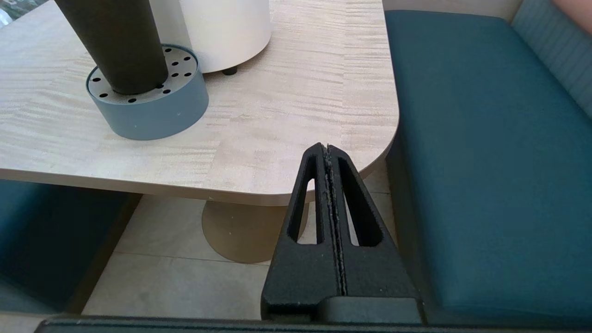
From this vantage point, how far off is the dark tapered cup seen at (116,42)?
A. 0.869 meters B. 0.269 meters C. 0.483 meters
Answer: B
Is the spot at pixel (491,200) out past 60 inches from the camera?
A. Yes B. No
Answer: B
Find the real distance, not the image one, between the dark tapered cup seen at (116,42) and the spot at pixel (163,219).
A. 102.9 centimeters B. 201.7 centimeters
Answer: A
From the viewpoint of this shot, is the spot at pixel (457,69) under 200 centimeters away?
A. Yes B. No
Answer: A
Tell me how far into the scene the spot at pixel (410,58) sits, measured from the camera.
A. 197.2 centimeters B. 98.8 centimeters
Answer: B
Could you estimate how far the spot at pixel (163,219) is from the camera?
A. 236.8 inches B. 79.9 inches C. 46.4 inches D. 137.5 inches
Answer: C
